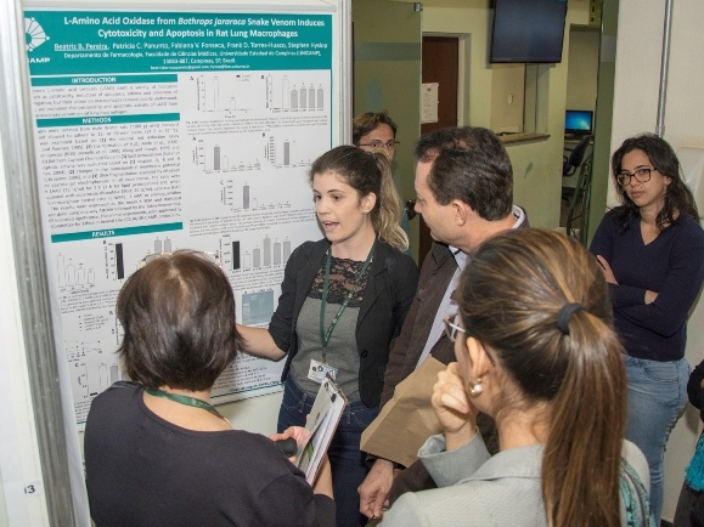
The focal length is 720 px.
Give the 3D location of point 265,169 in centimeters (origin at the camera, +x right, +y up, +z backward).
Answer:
(-29, 31, -236)

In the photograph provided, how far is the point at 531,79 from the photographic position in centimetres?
789

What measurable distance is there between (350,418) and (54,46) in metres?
1.44

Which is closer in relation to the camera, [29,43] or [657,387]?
[29,43]

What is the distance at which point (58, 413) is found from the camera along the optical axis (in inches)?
50.0

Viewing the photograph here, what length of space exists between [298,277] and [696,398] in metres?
1.39

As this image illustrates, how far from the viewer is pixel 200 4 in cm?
212

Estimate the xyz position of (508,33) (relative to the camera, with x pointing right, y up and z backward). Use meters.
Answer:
(1.36, 2.00, -6.31)

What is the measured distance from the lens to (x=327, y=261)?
237 cm

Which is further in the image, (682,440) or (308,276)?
(682,440)

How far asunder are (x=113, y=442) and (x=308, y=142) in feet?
4.50

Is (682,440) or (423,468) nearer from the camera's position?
(423,468)

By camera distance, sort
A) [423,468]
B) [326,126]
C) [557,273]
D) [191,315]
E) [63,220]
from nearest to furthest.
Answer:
[557,273], [191,315], [423,468], [63,220], [326,126]

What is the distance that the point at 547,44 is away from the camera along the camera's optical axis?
6789 mm

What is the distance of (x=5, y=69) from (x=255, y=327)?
4.77 ft

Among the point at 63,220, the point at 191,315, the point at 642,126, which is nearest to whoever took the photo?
the point at 191,315

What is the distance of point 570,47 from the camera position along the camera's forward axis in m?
8.84

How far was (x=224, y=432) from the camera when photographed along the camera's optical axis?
1280 mm

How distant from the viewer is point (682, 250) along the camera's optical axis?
2.80 m

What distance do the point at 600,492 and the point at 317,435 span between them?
0.72 meters

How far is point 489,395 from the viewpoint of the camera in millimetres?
1210

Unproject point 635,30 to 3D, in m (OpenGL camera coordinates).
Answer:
(1.21, 1.00, -3.16)

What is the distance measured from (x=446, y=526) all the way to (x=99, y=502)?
668 millimetres
